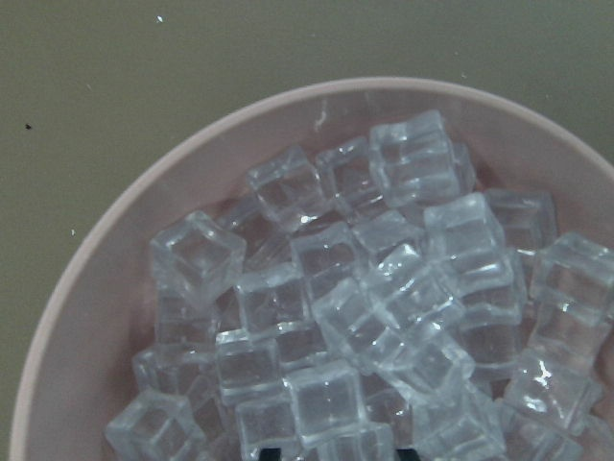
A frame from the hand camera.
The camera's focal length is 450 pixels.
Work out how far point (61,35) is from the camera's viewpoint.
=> approximately 21.4 centimeters
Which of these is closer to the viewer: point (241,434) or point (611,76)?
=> point (241,434)
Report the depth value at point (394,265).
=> approximately 14.5 centimeters
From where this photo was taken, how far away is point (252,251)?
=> approximately 16.1 centimeters
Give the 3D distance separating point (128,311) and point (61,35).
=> approximately 15.1 centimeters
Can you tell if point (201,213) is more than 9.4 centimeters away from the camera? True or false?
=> true
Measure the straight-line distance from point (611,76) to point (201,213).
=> approximately 24.3 centimeters
